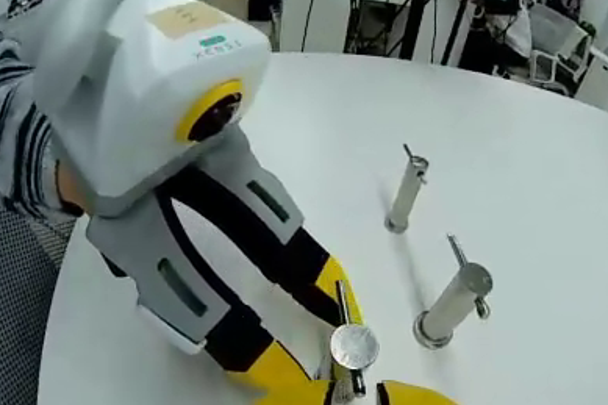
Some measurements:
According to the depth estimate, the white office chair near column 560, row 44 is 1735 mm from the camera.
